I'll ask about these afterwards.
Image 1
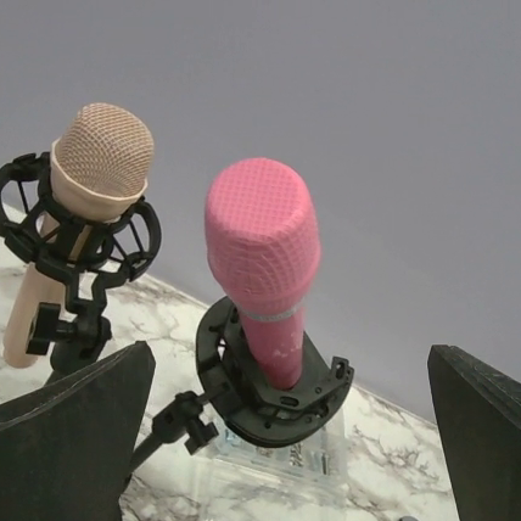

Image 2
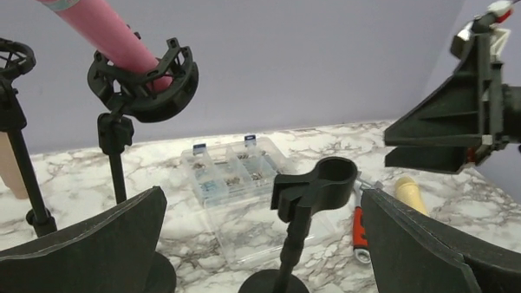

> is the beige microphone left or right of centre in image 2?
Left.
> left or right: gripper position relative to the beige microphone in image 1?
Right.
